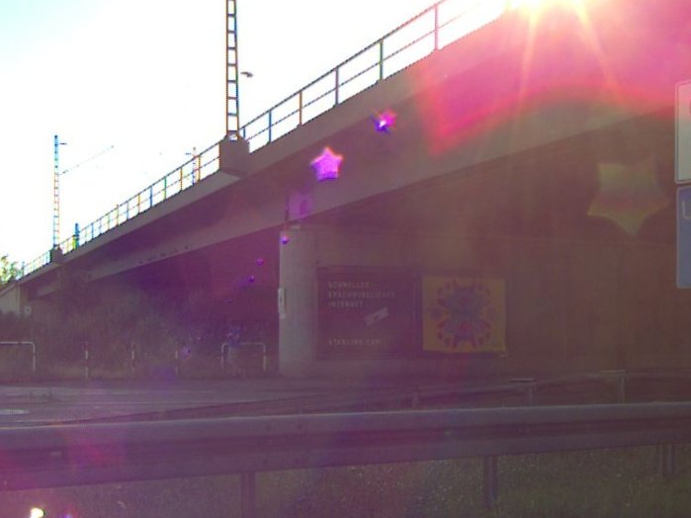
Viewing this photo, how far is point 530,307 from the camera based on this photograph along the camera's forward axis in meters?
35.8

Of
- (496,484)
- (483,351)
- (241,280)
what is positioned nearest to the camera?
(496,484)

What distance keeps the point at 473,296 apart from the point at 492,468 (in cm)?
2658

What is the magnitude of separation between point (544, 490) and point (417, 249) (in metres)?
26.2

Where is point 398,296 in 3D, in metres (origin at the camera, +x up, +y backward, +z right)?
(-1.20, -32.62, 1.69)

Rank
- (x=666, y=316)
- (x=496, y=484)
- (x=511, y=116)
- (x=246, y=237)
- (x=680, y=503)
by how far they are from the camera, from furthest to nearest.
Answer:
(x=246, y=237) > (x=666, y=316) > (x=511, y=116) > (x=496, y=484) > (x=680, y=503)

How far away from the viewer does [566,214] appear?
34233 mm

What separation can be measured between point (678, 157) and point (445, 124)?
14.2m

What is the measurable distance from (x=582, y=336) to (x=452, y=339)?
6.06 metres

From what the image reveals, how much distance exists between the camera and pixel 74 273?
67637mm

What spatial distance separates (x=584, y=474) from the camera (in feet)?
27.0

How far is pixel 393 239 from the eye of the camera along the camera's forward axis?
32740mm

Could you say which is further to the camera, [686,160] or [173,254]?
[173,254]

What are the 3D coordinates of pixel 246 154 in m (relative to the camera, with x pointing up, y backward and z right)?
(3.09, -30.12, -3.08)

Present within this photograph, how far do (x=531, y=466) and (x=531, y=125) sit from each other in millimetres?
13020

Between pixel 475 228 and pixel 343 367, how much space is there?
984 centimetres

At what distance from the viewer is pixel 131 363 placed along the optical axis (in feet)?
92.7

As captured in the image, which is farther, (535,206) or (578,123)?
(535,206)

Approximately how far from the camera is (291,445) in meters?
5.54

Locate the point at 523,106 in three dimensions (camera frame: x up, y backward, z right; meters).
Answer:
(2.96, -20.63, 3.54)

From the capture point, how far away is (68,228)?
213 feet

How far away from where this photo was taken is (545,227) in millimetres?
37262

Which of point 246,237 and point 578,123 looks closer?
point 578,123
